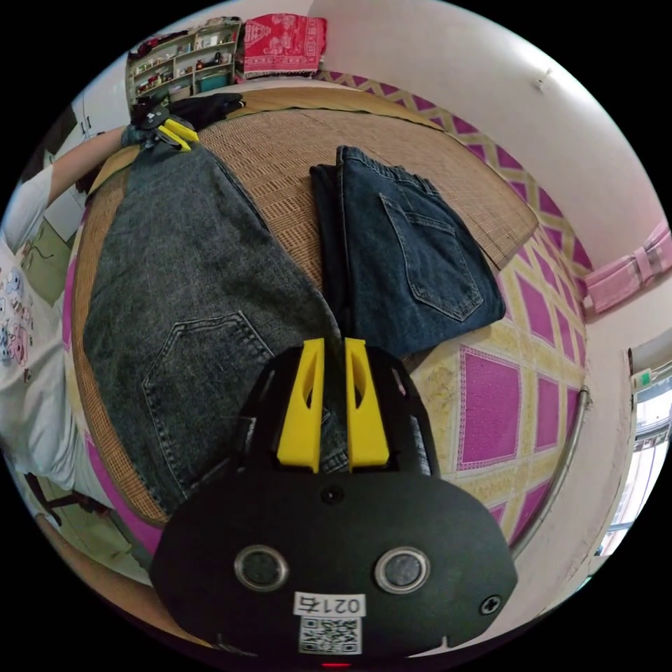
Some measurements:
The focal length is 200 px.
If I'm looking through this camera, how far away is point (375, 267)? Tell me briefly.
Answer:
0.187 m from the camera.
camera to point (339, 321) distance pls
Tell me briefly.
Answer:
Depth: 0.190 m.
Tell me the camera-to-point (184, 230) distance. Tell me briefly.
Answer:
That's 0.196 m.
